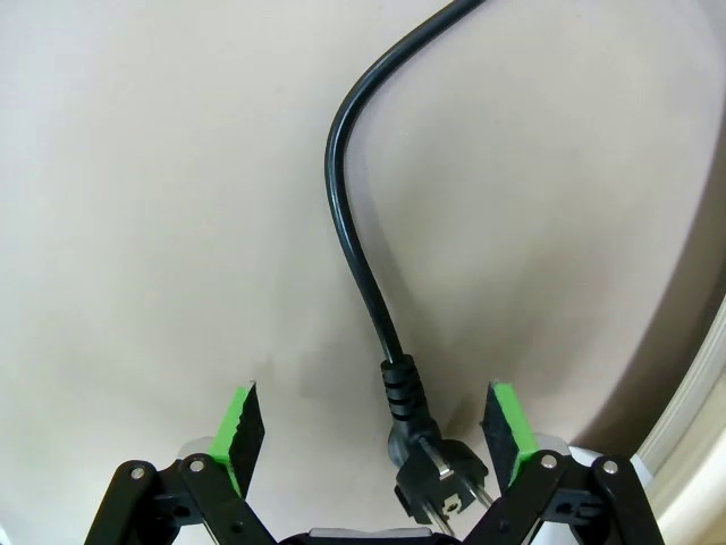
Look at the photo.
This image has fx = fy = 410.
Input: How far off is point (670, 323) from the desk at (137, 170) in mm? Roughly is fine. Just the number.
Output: 227
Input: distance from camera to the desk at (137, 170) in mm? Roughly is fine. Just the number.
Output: 138
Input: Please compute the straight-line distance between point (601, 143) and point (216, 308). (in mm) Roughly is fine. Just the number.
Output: 156
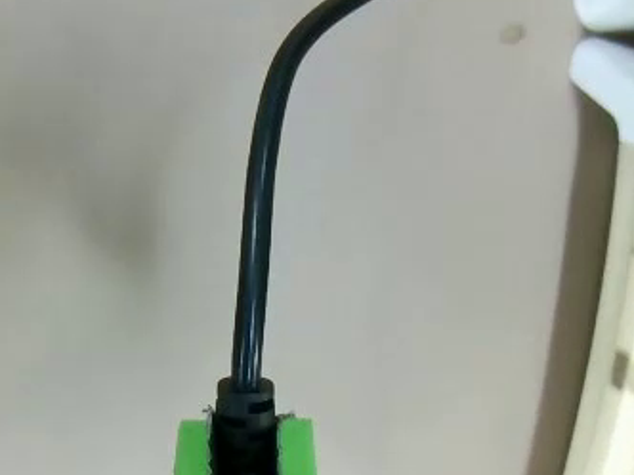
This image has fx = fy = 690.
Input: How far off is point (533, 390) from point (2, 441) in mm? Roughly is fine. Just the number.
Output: 294
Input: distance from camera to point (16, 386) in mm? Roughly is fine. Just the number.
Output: 276
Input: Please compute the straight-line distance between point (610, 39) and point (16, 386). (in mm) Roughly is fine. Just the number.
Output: 338
